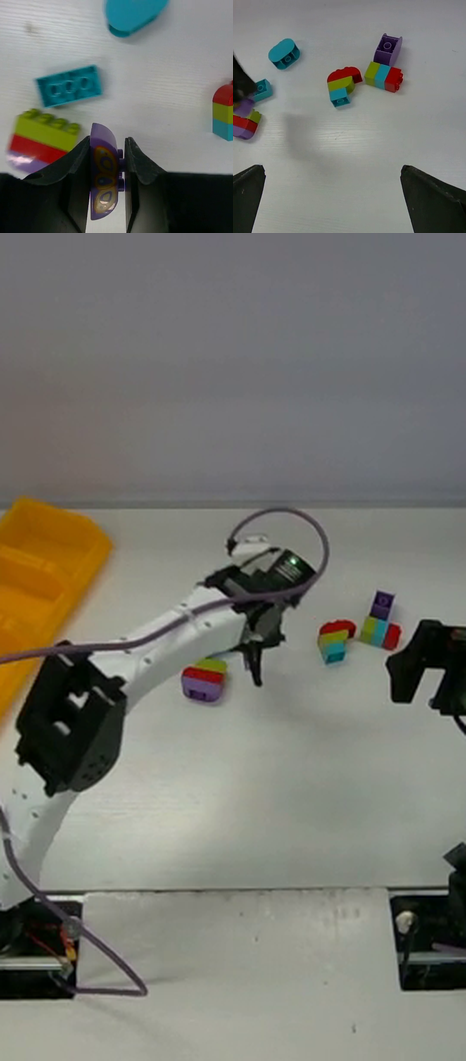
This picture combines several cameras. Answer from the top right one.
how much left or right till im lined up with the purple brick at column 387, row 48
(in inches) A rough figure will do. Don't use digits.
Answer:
right by four inches
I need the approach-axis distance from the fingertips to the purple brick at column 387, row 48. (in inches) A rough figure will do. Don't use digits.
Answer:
twelve inches
